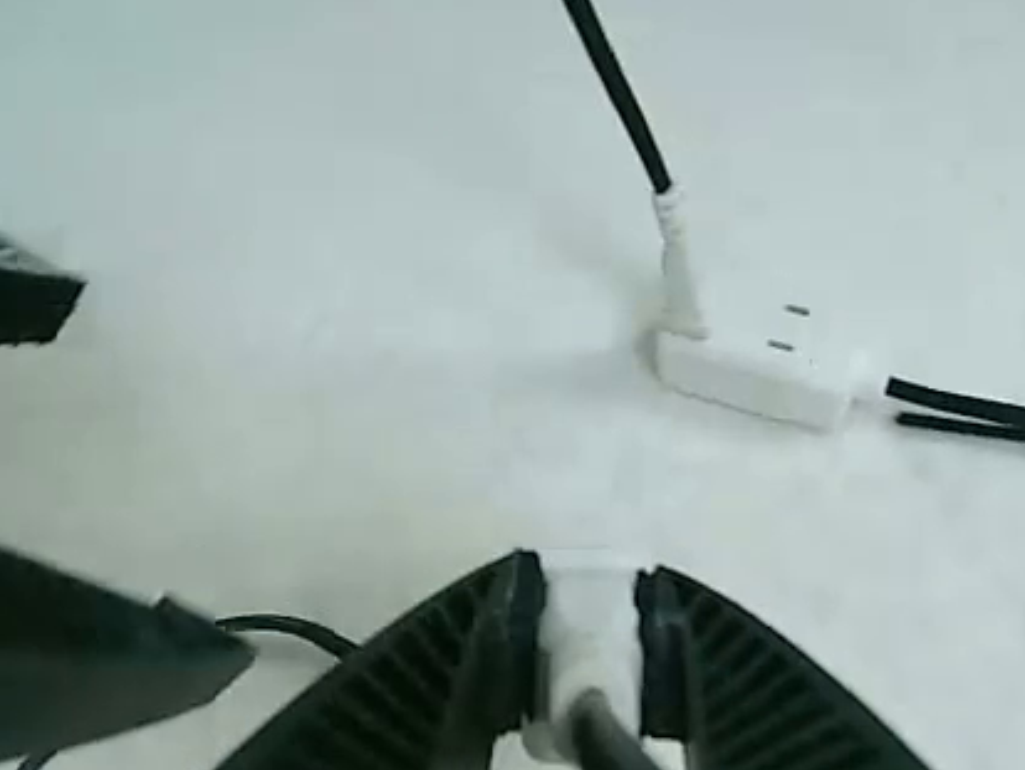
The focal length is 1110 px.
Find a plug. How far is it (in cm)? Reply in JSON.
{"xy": [773, 360], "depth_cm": 28.3}
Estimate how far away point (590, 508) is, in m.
0.273
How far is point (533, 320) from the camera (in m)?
0.312
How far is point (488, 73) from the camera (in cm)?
38.0
